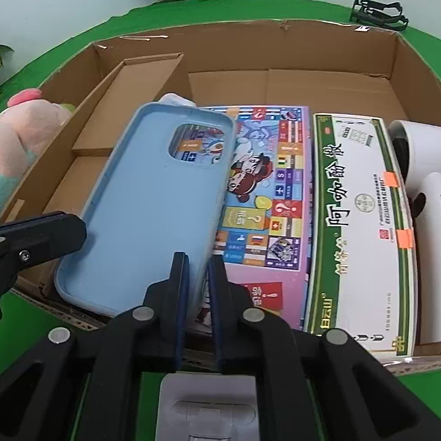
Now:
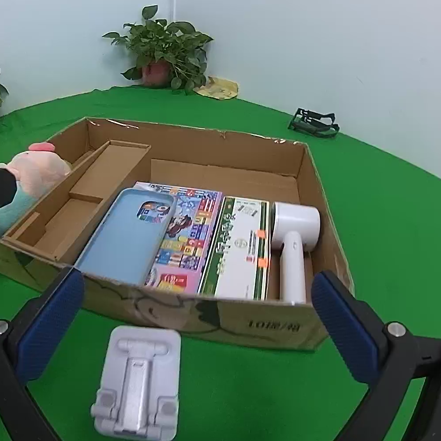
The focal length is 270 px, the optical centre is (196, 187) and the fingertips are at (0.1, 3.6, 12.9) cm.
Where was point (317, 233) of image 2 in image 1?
out of view
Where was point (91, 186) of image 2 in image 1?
[101, 132]
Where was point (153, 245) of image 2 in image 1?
[211, 218]
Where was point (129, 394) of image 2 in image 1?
out of view
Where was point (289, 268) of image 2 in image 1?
[439, 243]
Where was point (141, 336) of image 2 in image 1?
[209, 392]
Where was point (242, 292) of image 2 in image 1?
[383, 308]
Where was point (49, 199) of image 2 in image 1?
[37, 171]
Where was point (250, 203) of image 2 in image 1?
[356, 121]
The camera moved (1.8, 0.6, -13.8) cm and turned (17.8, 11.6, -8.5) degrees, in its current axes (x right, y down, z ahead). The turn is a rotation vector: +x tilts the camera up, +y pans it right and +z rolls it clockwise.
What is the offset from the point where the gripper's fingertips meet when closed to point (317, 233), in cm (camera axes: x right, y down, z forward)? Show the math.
In image 1: out of view, so can't triangulate
Depth ≈ 28.2 cm
Right of the camera ≈ 13.7 cm
Down from the camera ≈ 5.2 cm
Offset = (right, down, depth) - fingertips = (13.7, 5.2, 28.2) - (0.1, 3.6, 12.9) = (13.6, 1.6, 15.3) cm
Between the fingers? no
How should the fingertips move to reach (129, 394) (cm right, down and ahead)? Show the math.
In image 1: out of view, so can't triangulate
Depth ≈ 15.7 cm
Right of the camera ≈ -5.2 cm
Down from the camera ≈ 15.8 cm
Offset = (right, down, depth) - fingertips = (-5.2, 15.8, 15.7) - (0.1, 3.6, 12.9) = (-5.3, 12.2, 2.8) cm
Between the fingers? no
